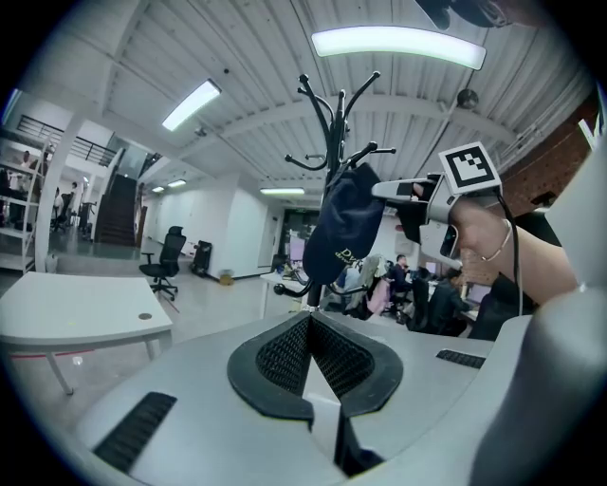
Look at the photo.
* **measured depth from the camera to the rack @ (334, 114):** 38 centimetres
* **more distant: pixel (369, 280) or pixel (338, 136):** Pixel (369, 280)
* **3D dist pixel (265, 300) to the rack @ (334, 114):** 170 centimetres
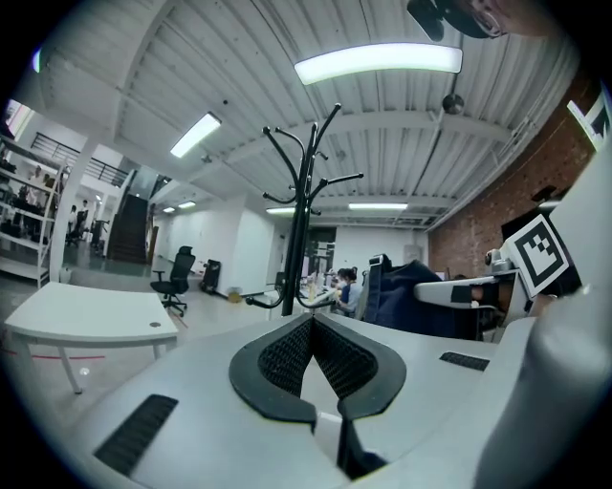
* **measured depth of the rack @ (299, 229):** 44 centimetres
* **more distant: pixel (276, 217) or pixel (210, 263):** Pixel (276, 217)
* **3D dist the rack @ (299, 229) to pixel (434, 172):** 287 centimetres
